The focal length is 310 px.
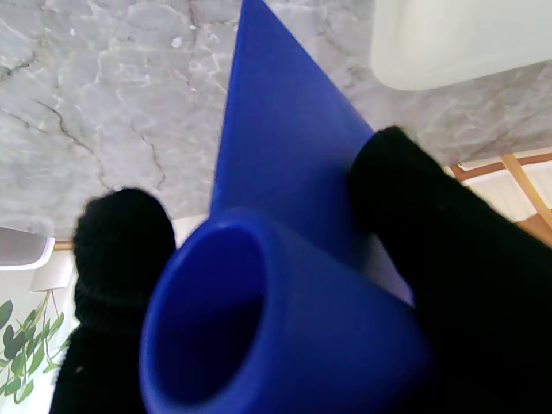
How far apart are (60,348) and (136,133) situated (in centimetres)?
33.0

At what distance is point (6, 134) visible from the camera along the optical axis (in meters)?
0.23

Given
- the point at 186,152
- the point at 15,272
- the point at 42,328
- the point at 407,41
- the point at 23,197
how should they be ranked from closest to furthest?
the point at 407,41 → the point at 186,152 → the point at 23,197 → the point at 42,328 → the point at 15,272

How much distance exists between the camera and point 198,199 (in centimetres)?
40.3

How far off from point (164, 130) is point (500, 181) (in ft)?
1.18

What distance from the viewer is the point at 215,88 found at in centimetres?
21.3

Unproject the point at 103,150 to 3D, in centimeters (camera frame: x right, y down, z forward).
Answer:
(-15.5, -5.0, 26.9)

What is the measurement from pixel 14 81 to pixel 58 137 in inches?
2.52

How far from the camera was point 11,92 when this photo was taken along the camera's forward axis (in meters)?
0.19

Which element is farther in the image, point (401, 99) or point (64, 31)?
point (401, 99)

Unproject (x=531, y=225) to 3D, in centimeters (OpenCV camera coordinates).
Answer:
(25.3, 1.9, 33.1)

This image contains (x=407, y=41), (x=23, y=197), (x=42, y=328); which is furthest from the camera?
(x=42, y=328)

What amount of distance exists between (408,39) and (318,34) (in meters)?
0.05

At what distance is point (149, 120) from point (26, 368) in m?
0.40

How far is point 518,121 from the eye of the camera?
0.31 metres

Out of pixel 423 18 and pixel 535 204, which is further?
pixel 535 204

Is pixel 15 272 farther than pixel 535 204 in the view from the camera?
Yes

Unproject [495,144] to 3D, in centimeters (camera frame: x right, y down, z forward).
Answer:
(23.0, -6.6, 34.8)

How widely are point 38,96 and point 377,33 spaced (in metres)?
0.21

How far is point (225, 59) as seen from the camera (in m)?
0.19

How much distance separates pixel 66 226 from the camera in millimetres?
452

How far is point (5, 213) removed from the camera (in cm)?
37.2

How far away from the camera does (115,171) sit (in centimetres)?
30.6
